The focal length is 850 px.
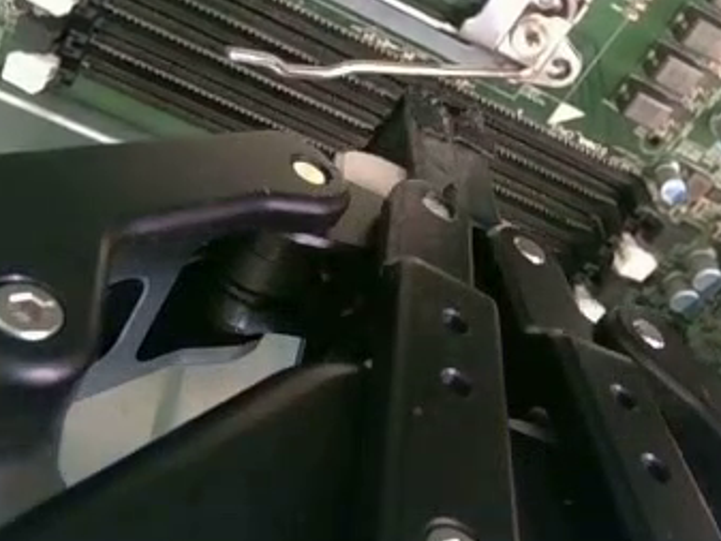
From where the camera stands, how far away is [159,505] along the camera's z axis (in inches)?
2.58

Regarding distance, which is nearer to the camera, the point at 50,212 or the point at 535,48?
the point at 50,212

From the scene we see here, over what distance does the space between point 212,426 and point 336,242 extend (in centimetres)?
4.0

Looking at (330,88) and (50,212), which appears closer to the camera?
(50,212)

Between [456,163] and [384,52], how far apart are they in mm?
61

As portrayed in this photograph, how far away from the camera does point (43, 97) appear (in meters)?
0.197

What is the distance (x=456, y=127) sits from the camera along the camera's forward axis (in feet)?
0.498

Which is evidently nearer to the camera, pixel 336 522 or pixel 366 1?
pixel 336 522

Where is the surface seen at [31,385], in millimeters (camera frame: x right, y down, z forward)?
(-25, 9, 67)

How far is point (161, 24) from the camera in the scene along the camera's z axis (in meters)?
0.185

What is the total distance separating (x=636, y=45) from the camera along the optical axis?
18.7cm

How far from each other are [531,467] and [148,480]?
1.59 inches

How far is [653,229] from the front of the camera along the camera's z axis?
202 millimetres

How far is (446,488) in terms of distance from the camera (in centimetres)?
7.0

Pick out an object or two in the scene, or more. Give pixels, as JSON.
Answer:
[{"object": "thin wire locking lever", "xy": [330, 73]}]

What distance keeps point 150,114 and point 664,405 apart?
0.459ft

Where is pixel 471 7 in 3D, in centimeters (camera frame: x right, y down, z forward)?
(2.4, -5.7, 17.9)

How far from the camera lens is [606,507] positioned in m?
0.080
